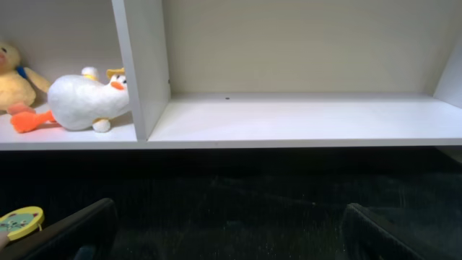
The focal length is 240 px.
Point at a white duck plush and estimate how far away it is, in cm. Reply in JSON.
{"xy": [87, 102], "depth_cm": 30.9}
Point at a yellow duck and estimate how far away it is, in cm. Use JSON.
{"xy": [16, 90], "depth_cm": 37.2}
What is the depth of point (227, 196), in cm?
34.9
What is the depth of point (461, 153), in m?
0.433
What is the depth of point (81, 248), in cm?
7.4
